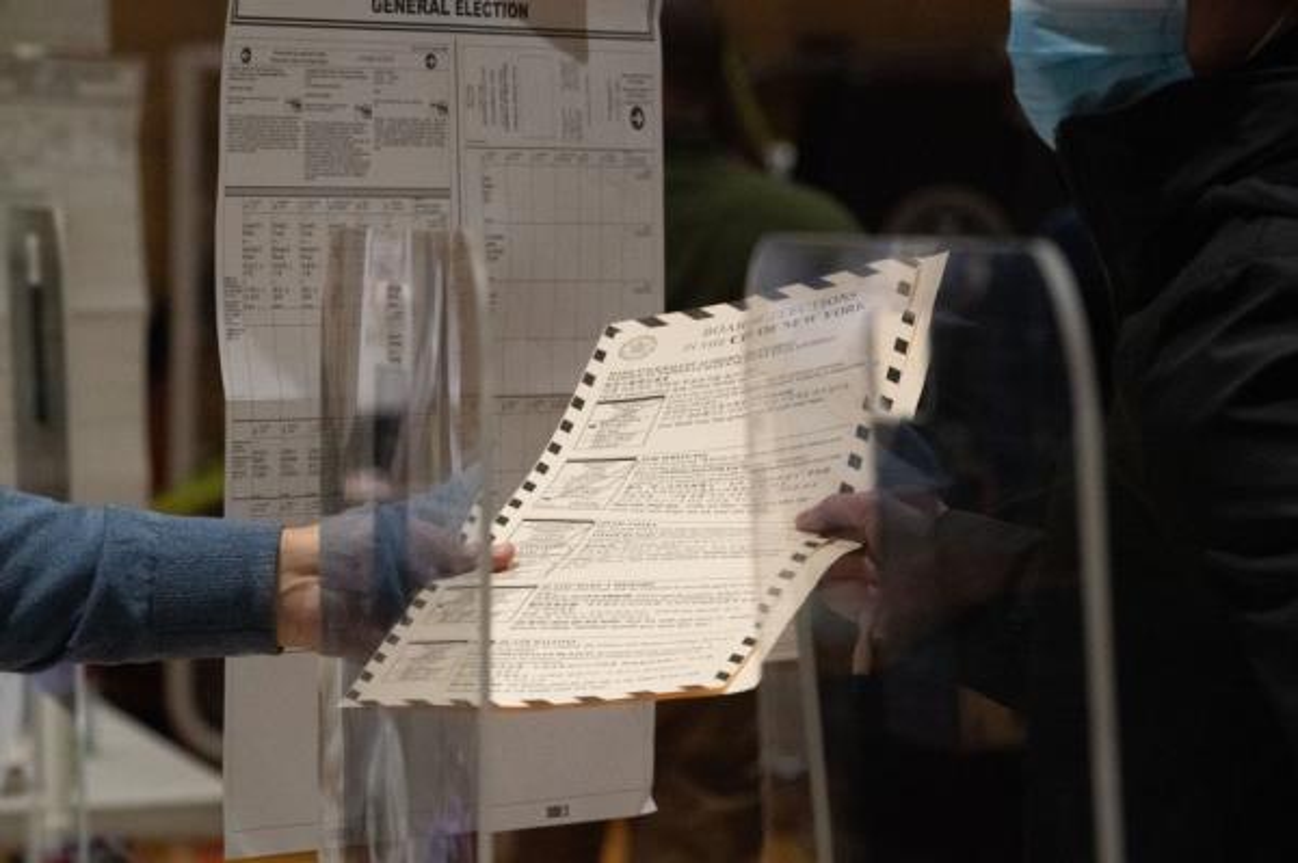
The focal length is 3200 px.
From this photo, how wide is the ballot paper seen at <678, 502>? 0.20 m
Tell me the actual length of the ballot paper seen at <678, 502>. 0.46 m
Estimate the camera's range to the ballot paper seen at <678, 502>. 2.15 m
